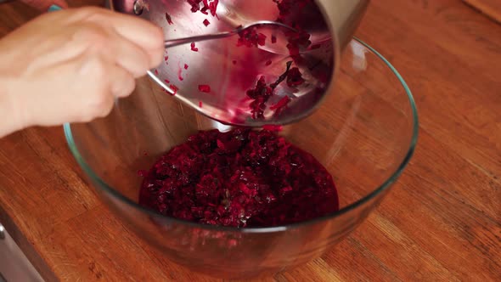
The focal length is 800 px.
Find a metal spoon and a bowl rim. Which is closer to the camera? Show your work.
Metal spoon: pixel (224, 34), depth: about 60.2 cm
Bowl rim: pixel (277, 228), depth: about 50.1 cm
Comparison: 50.1 < 60.2
Closer: bowl rim
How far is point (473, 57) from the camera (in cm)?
81.5
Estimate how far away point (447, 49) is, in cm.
82.1
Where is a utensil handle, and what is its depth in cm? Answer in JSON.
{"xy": [196, 39], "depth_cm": 59.3}
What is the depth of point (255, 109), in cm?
62.1
